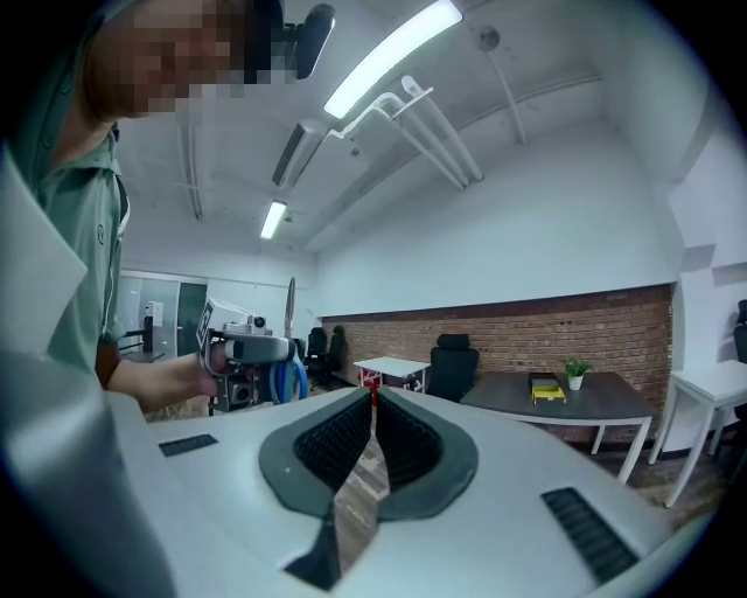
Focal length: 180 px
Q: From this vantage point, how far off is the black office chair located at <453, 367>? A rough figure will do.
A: 157cm
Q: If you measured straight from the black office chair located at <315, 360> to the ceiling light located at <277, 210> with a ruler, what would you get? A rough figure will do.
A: 283cm
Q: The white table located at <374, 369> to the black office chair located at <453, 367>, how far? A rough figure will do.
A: 82cm
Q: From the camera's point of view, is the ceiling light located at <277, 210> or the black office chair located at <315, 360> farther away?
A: the black office chair
